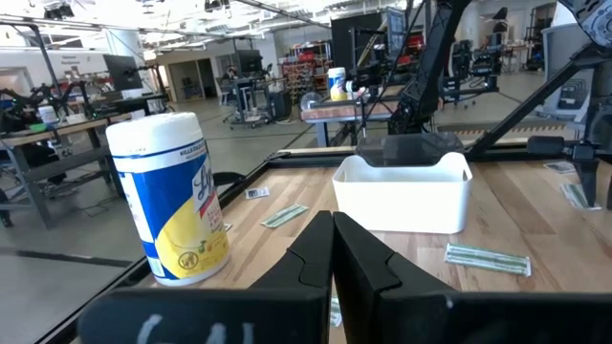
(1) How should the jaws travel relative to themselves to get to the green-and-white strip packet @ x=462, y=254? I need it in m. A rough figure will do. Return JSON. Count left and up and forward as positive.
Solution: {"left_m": -0.18, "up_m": -0.17, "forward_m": 0.23}
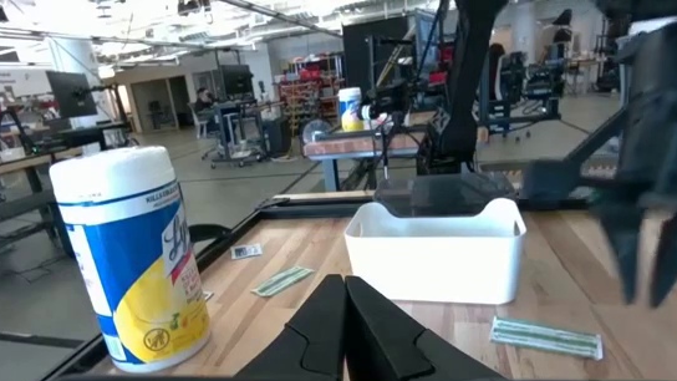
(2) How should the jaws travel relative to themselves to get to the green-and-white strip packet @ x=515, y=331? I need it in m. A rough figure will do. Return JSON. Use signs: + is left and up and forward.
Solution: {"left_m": -0.18, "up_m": -0.17, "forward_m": 0.23}
